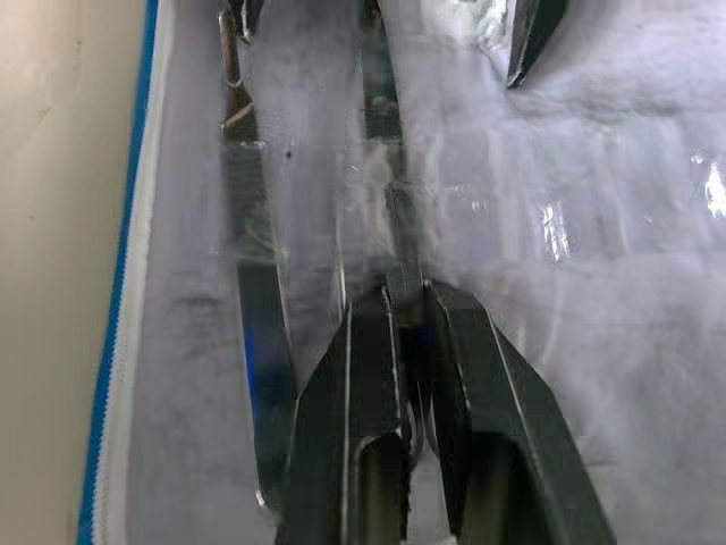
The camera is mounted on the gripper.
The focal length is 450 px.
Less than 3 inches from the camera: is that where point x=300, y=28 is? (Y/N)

N

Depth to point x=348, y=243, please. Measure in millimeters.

I'd say 100 millimeters.

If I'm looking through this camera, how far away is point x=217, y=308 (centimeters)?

It's 9.9 centimeters away.

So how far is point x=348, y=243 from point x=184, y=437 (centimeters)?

Estimated: 5.4 centimeters.

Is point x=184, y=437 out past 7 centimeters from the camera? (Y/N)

Y

